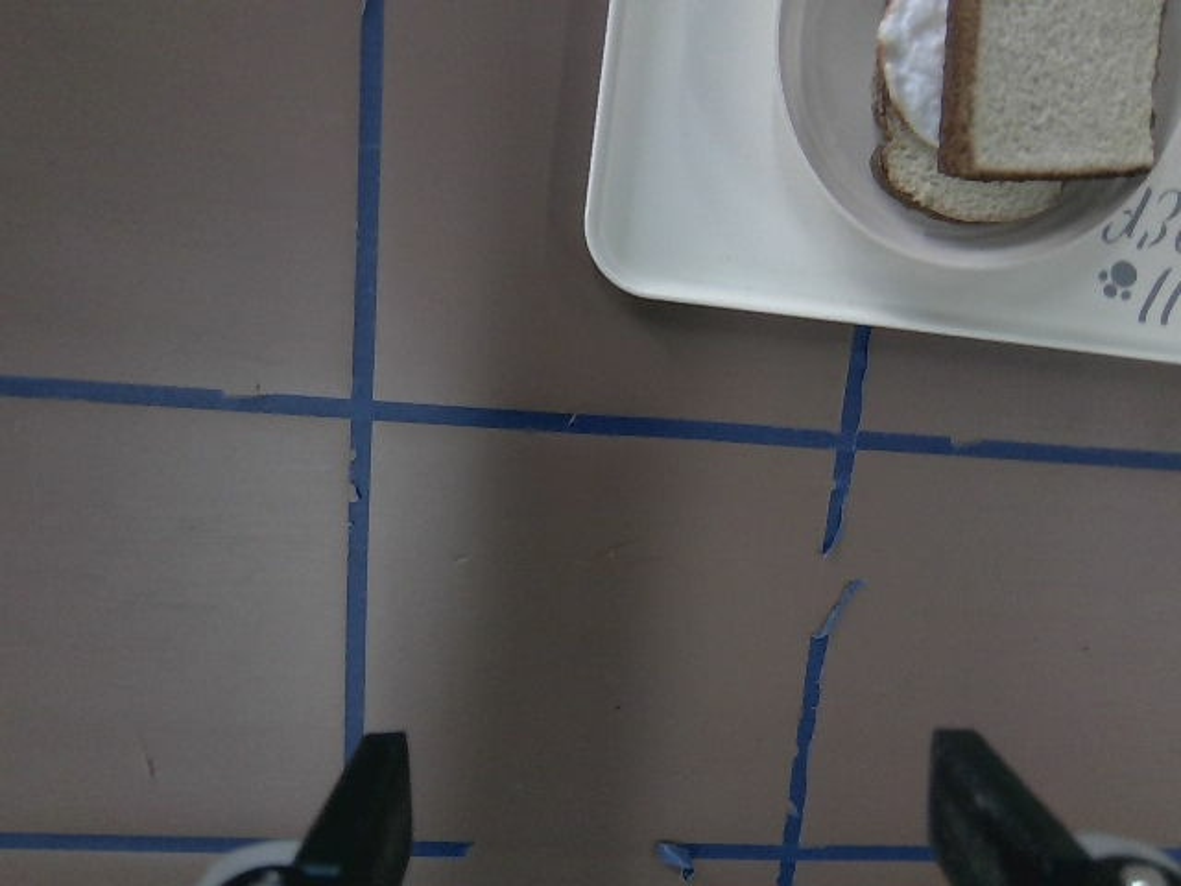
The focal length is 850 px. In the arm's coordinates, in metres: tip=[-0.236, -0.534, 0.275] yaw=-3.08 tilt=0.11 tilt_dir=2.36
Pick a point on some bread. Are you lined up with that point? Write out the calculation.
Bread: at (1047, 78)
Spot straight below the gripper: (581, 461)
Offset right in the image ≈ 0.195 m
Offset up in the image ≈ 0.170 m
Image right, in the arm's axes = (cos(yaw), sin(yaw)) = (cos(-3.08), sin(-3.08)) = (-0.998, -0.062)
Image up, in the arm's axes = (-sin(yaw), cos(yaw)) = (0.062, -0.998)
Move = offset right × image right + offset up × image up = 0.195 × (-0.998, -0.062) + 0.170 × (0.062, -0.998) = (-0.184, -0.182) m
Goal = tip + move = (-0.236, -0.534) + (-0.184, -0.182) = (-0.420, -0.716) m
Distance to move = √((-0.184)² + (-0.182)²) = 0.259 m
Lined up (within 0.02 m)? 0.259 ≥ 0.02, so no
